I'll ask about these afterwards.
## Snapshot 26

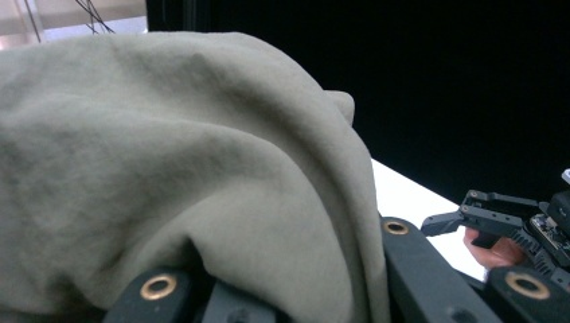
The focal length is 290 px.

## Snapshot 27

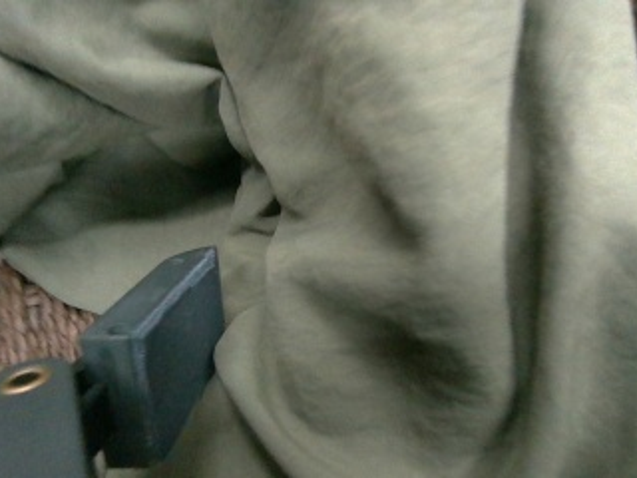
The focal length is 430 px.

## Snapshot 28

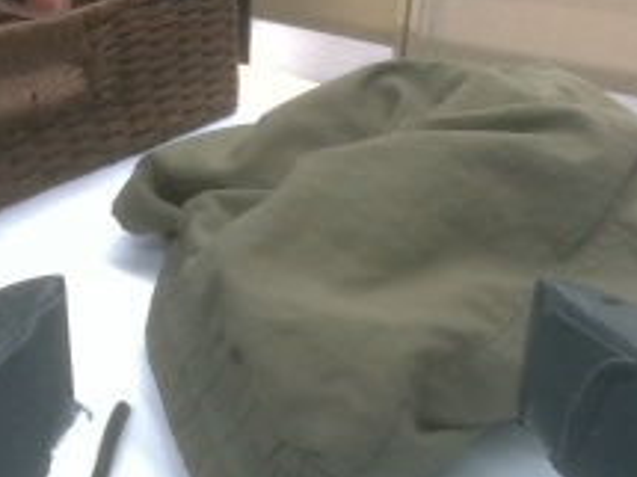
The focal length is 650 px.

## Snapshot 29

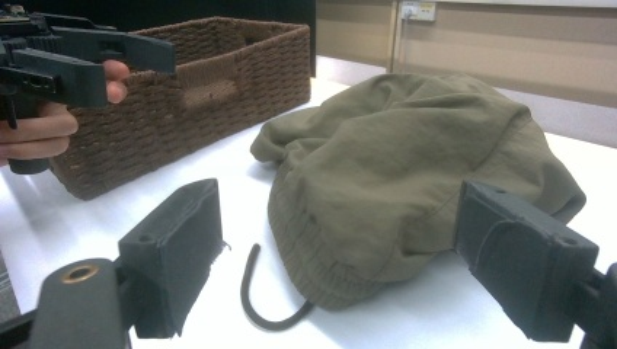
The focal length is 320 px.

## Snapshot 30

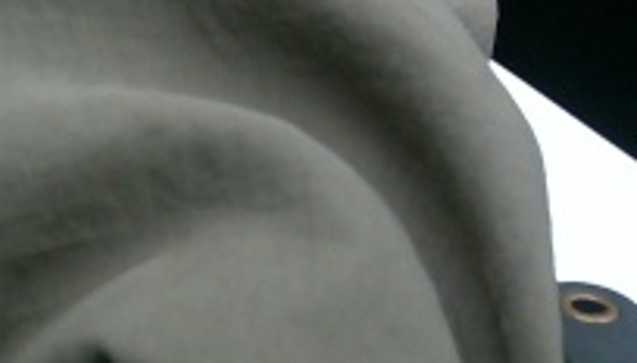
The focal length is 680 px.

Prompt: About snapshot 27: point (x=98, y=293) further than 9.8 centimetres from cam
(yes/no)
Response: yes

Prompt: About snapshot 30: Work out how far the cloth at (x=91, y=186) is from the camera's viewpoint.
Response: 6.9 centimetres or so.

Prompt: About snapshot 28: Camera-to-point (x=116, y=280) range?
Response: It's about 35.3 centimetres away.

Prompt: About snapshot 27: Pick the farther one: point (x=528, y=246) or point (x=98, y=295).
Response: point (x=98, y=295)

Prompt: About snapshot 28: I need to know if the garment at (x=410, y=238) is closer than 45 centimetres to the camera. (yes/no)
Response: yes

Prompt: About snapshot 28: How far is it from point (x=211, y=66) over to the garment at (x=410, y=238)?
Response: Around 36.6 centimetres.

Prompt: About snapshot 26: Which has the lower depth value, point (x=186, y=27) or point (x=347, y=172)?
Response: It's point (x=347, y=172).

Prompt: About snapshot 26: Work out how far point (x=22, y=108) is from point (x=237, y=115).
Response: It's about 5.4 centimetres.

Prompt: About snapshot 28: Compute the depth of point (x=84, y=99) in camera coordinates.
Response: Roughly 43.3 centimetres from the viewpoint.

